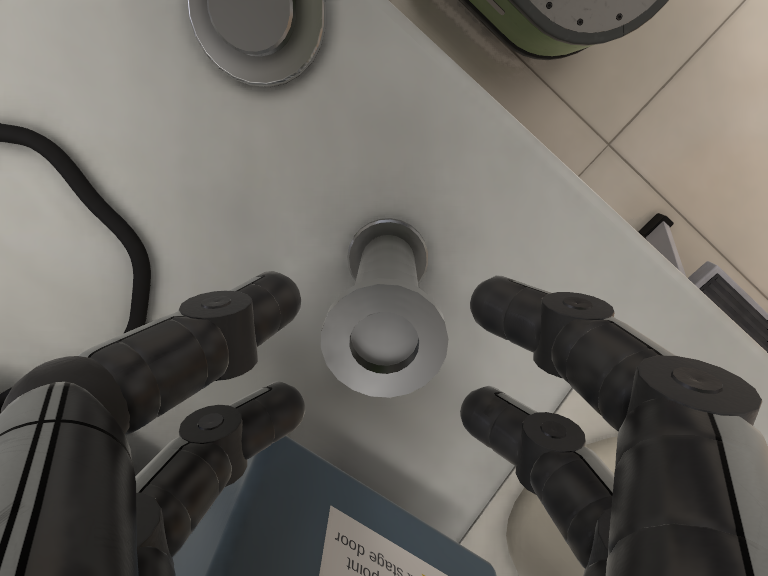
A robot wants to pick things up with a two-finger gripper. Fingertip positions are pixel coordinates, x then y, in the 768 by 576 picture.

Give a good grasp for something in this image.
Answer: [[302, 299], [467, 307]]

